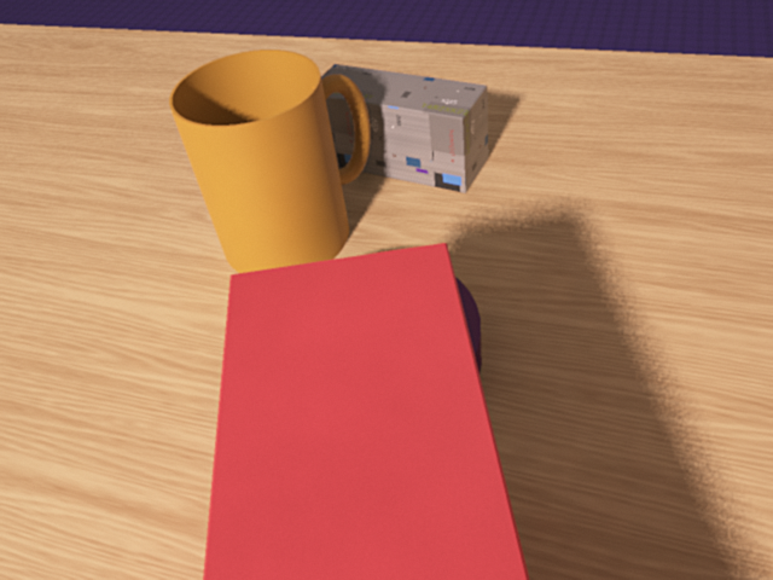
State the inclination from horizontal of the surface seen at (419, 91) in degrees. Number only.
0
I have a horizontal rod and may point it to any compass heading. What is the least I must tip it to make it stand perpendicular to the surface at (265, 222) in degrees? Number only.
0
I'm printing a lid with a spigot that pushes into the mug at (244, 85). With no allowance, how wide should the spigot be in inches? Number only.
3
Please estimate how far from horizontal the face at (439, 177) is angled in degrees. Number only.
90
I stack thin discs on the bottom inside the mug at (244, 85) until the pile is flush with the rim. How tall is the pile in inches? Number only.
4
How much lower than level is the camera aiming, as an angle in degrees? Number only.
44
